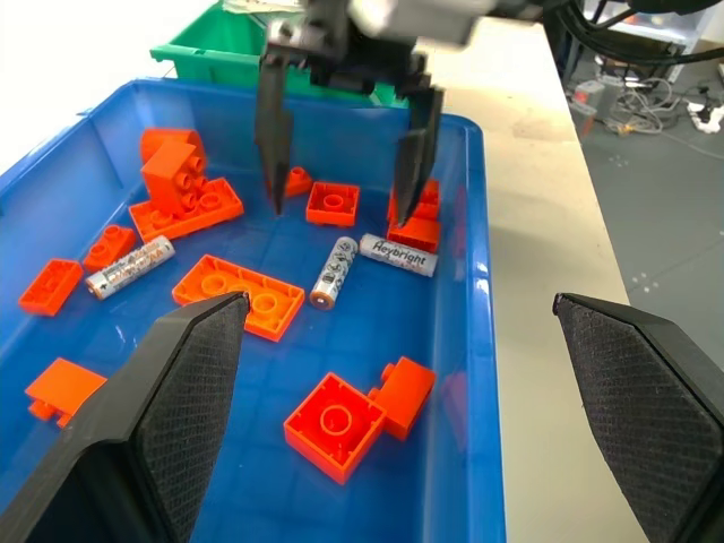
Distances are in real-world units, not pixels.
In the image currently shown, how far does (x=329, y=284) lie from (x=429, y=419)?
0.08m

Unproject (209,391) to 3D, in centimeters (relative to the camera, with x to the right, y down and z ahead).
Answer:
(-2.7, 2.0, 7.7)

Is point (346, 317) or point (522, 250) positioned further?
point (522, 250)

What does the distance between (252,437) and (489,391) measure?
0.10 m

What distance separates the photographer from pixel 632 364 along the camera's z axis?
71 millimetres

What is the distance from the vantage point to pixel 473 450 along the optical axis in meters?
0.13

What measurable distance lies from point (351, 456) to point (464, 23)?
16.1 cm

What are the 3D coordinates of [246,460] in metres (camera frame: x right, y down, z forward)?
(-0.047, 0.075, 0.177)

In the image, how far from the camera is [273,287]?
228 mm

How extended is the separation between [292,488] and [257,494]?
0.045 ft

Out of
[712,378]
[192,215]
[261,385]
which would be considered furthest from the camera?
[192,215]

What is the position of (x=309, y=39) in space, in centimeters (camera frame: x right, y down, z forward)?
(-2.3, -10.3, 18.8)

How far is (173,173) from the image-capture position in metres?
0.24

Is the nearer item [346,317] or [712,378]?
[712,378]

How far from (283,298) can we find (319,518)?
0.341ft

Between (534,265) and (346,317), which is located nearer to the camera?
(346,317)

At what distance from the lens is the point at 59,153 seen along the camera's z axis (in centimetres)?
22.6

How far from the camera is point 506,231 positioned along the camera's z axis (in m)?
0.29

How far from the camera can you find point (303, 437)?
0.17m

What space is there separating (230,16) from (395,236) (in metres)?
0.26

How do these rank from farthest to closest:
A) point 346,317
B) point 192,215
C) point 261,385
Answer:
1. point 192,215
2. point 346,317
3. point 261,385

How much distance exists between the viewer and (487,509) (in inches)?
4.69

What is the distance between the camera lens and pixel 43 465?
0.05 m
